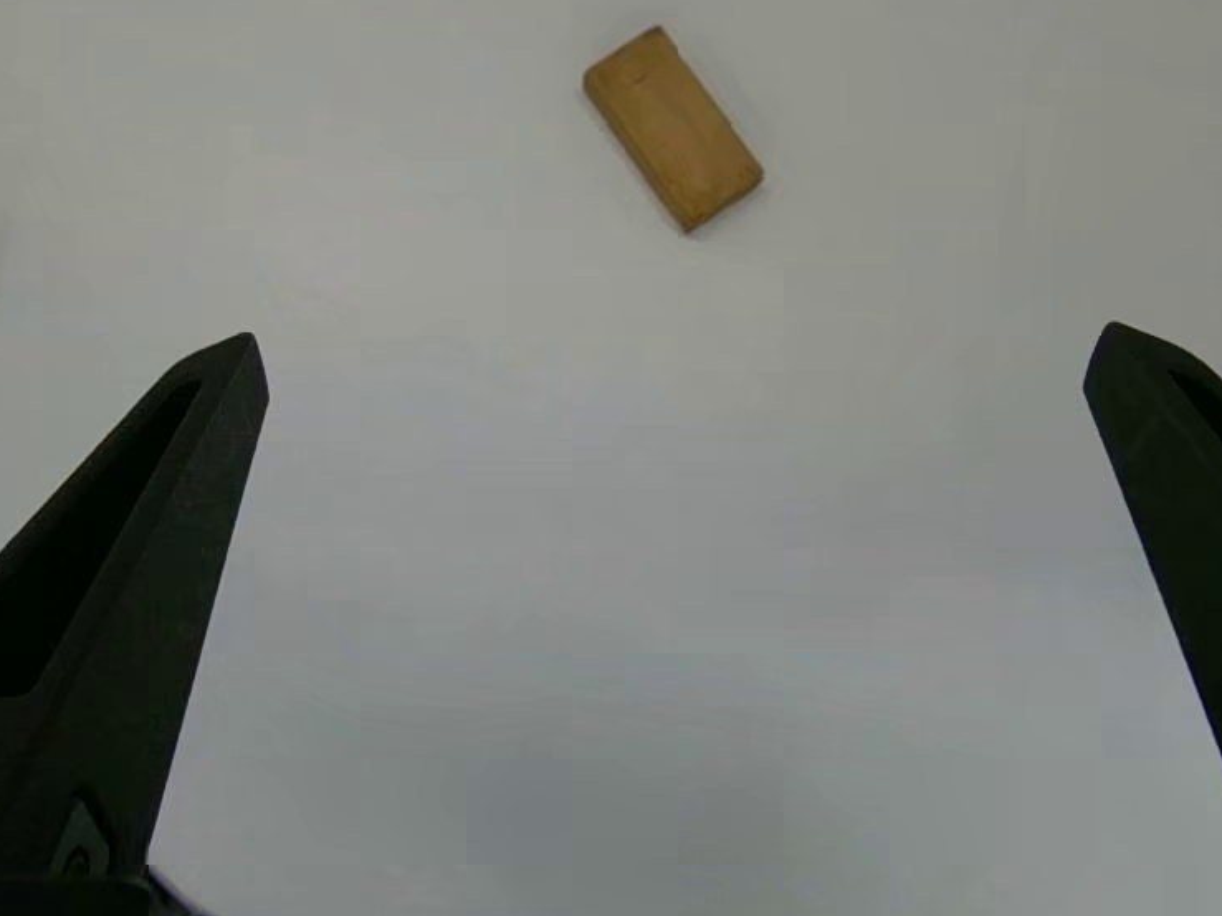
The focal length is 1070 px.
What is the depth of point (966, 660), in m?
0.356
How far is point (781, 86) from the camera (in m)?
0.373
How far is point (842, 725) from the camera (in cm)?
35.2
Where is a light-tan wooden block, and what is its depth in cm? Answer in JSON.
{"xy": [672, 126], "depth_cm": 35.4}
